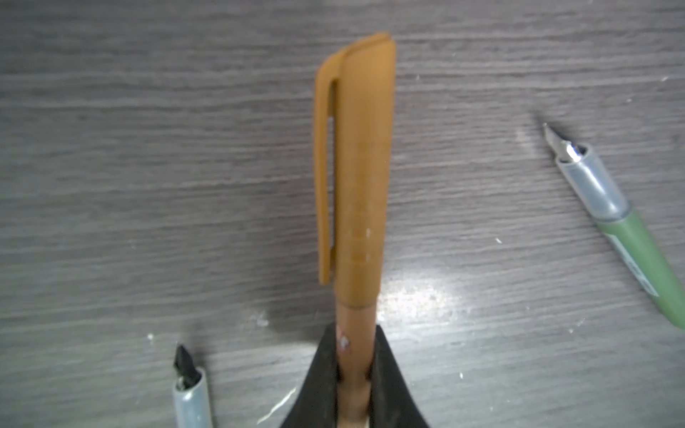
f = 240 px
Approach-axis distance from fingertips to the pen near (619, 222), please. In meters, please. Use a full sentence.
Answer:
Only counting the approach direction, the pen near (619, 222) is forward of the fingertip plane by 0.014 m.
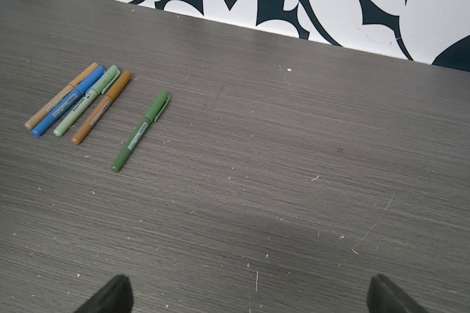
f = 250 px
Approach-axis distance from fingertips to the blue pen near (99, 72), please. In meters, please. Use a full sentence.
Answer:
Only counting the approach direction, the blue pen near (99, 72) is forward of the fingertip plane by 0.344 m.
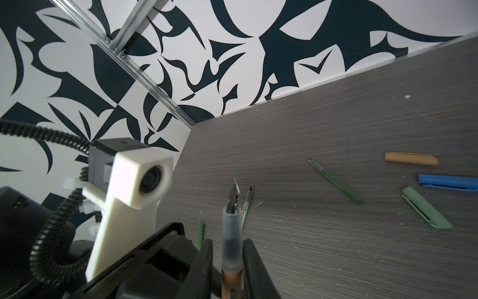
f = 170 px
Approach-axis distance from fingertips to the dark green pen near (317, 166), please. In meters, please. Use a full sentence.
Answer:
Only counting the approach direction, the dark green pen near (317, 166) is forward of the fingertip plane by 0.238 m.
